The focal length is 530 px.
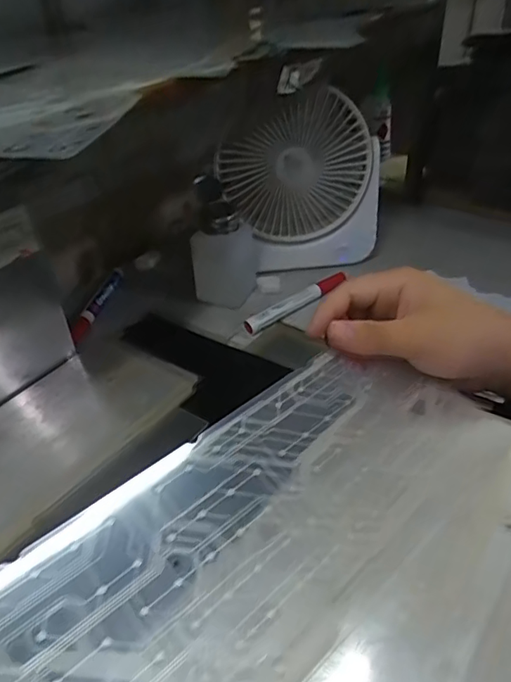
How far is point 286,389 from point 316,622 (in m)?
0.13

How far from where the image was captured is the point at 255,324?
0.53 meters

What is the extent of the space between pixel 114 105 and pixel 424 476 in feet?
0.85

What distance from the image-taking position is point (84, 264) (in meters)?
0.70

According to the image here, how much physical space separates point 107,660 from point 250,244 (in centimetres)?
44.8

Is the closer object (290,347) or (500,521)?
(500,521)

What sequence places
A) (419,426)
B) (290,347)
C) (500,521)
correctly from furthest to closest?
(290,347), (419,426), (500,521)

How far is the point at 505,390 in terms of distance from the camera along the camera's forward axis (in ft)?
1.14

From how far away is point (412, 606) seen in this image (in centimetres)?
24.4

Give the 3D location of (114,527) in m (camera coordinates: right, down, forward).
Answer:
(-0.068, 0.090, 0.254)

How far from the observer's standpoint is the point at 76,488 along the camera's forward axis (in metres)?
0.38

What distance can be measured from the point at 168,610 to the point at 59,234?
21.57 inches

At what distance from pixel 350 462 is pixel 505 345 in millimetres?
129

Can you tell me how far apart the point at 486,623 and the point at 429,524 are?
5.2 cm

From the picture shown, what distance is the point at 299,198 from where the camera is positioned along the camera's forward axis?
59.1 centimetres

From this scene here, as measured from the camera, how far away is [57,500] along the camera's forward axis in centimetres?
37.8

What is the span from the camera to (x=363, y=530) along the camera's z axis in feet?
0.89

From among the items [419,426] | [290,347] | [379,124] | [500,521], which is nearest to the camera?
[500,521]

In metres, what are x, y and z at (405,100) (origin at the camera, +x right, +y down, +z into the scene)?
(0.225, -0.360, 0.792)

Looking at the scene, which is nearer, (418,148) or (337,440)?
(337,440)

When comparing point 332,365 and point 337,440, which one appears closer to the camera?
point 337,440

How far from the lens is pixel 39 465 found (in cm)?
40.7

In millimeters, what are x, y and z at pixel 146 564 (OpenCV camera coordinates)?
(-51, 105, 246)
